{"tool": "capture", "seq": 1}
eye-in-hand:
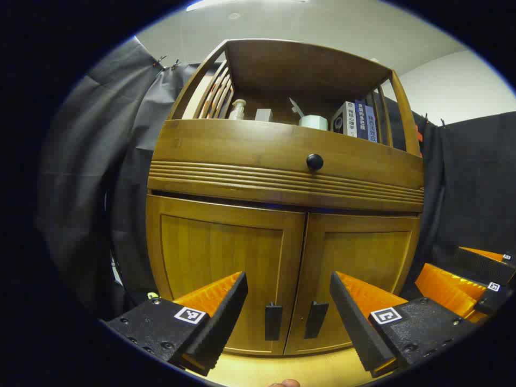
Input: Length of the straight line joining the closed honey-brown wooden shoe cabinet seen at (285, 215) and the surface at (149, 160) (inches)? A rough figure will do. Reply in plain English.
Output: Measured point to point, the closed honey-brown wooden shoe cabinet seen at (285, 215) and the surface at (149, 160) are 23 in apart.
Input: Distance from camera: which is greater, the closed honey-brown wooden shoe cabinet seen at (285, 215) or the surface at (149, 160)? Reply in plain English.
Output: Out of the closed honey-brown wooden shoe cabinet seen at (285, 215) and the surface at (149, 160), the one further from the camera is the surface at (149, 160).
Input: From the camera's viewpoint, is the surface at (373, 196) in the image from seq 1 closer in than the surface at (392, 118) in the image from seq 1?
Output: Yep.
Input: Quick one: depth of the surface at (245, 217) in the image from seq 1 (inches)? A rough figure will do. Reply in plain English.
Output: The camera is separated from the surface at (245, 217) in the image from seq 1 by 9 in.
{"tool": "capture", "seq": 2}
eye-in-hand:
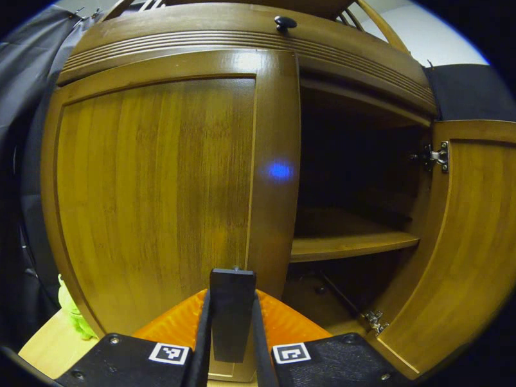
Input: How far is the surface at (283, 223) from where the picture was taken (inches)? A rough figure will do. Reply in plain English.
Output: From the viewpoint of this photo, the surface at (283, 223) is 6 in away.
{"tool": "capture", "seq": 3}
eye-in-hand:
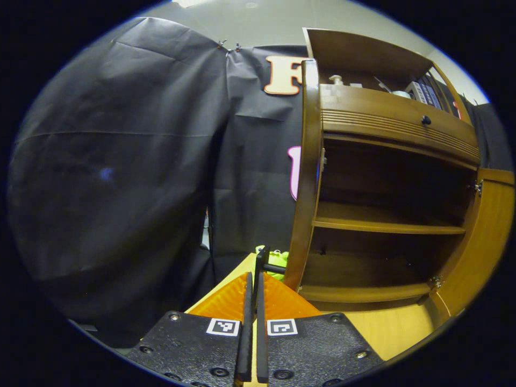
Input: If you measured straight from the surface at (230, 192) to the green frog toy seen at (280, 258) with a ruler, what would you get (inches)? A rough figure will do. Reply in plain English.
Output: Between the surface at (230, 192) and the green frog toy seen at (280, 258), the distance is 13 in.
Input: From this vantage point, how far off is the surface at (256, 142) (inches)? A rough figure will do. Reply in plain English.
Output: Relative to the camera, the surface at (256, 142) sits at a depth of 26 in.
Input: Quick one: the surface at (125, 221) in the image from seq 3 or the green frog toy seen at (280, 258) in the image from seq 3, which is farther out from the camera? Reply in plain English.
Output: In terms of distance to the camera, between the green frog toy seen at (280, 258) in the image from seq 3 and the surface at (125, 221) in the image from seq 3 the larger belongs to the green frog toy seen at (280, 258) in the image from seq 3.
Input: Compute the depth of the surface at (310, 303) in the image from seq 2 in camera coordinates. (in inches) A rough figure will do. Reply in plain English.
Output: From the lens, the surface at (310, 303) in the image from seq 2 is about 18 in away.
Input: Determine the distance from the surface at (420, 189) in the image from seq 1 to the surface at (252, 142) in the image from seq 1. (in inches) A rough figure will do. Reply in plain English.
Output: The direct distance between the surface at (420, 189) in the image from seq 1 and the surface at (252, 142) in the image from seq 1 works out to 13 in.
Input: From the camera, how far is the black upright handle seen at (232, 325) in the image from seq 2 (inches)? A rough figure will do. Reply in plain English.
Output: The distance between the lens and the black upright handle seen at (232, 325) in the image from seq 2 is 5 in.
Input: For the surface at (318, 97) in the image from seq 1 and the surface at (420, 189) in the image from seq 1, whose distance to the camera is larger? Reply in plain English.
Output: Of the two, the surface at (318, 97) in the image from seq 1 and the surface at (420, 189) in the image from seq 1, the farther is the surface at (318, 97) in the image from seq 1.
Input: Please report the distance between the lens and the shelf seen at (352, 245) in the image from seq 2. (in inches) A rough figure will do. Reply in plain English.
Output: The shelf seen at (352, 245) in the image from seq 2 has a depth from the camera of 9 in.
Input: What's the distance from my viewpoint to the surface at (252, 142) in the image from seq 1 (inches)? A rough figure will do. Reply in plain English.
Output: The surface at (252, 142) in the image from seq 1 sits 10 in from the camera.
